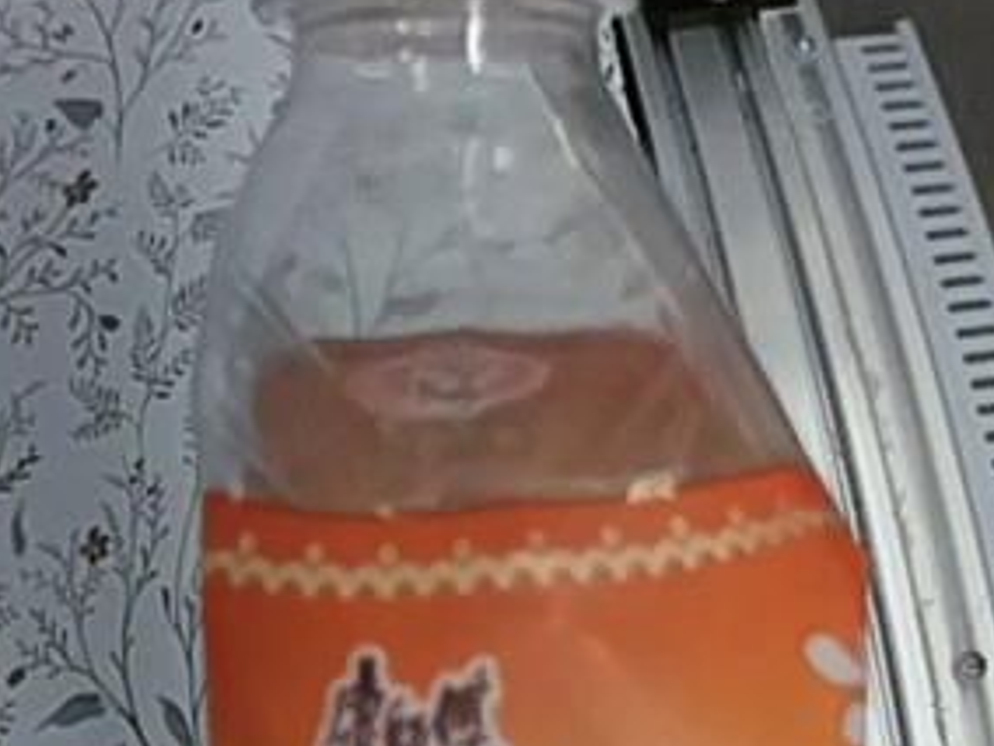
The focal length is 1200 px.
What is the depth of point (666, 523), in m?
0.063
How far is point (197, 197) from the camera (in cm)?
50.8
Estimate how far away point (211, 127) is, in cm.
51.8
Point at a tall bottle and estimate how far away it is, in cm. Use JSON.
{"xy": [533, 576], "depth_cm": 6.0}
